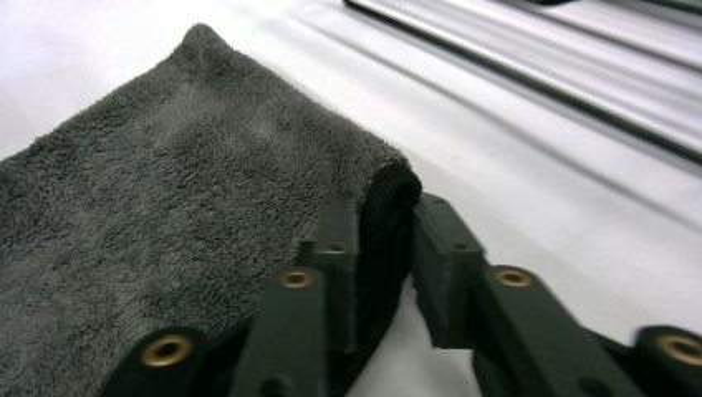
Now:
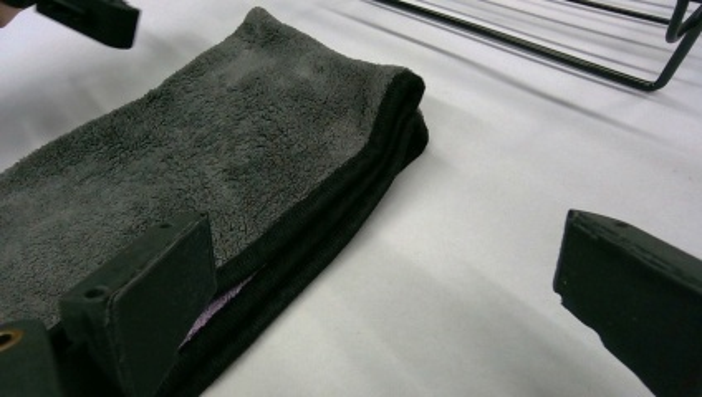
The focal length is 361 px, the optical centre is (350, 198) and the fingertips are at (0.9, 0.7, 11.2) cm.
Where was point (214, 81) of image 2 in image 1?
[137, 138]
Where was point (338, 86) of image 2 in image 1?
[311, 158]
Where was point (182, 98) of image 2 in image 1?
[91, 159]
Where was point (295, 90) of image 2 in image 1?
[250, 160]
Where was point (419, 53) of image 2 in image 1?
[418, 94]
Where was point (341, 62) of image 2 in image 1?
[315, 117]
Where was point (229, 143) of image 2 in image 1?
[152, 248]
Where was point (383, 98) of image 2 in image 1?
[368, 194]
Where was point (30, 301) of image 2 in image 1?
out of view
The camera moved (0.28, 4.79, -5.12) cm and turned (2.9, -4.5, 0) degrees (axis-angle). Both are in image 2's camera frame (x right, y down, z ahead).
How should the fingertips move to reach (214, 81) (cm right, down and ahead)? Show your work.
Same point in image 1: (137, 138)
Lens distortion: small
Corrected for the turn = (137, 138) rotated by (-2.9, 4.5, 0) degrees = (175, 159)
Shift in y = 159 − 81 = 78 px
Pixels from centre = 159 − 198 = -39 px
Depth = (focal length × move down − pixels from centre × move ahead) ÷ shift = (361 × 4.79 − (-39) × (-5.12)) ÷ 78 = (1729.19 − 199.68) ÷ 78 = 1529.51 ÷ 78 = 19.6 cm
Right of the camera = (x − centre x) × depth ÷ focal length = (214 − 350) × 19.6 ÷ 361 = -7.4 cm
Down from the camera = (y − centre y) × depth ÷ focal length = (81 − 198) × 19.6 ÷ 361 = -6.4 cm
Offset = (right, down, depth) − fingertips = (-7.4, -6.4, 19.6) − (0.9, 0.7, 11.2) = (-8.3, -7.1, 8.4) cm
Between the fingers? no
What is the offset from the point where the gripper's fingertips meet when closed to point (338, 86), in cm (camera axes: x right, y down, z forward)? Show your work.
Same point in image 1: (311, 158)
Lens distortion: small
Corrected for the turn = (311, 158) rotated by (-2.9, 4.5, 0) degrees = (340, 177)
Shift in y = 177 − 86 = 91 px
Pixels from centre = 177 − 198 = -21 px
Depth = (focal length × move down − pixels from centre × move ahead) ÷ shift = (361 × 4.79 − (-21) × (-5.12)) ÷ 91 = (1729.19 − 107.52) ÷ 91 = 1621.67 ÷ 91 = 17.8 cm
Right of the camera = (x − centre x) × depth ÷ focal length = (338 − 350) × 17.8 ÷ 361 = -0.6 cm
Down from the camera = (y − centre y) × depth ÷ focal length = (86 − 198) × 17.8 ÷ 361 = -5.5 cm
Offset = (right, down, depth) − fingertips = (-0.6, -5.5, 17.8) − (0.9, 0.7, 11.2) = (-1.5, -6.2, 6.6) cm
Between the fingers? no
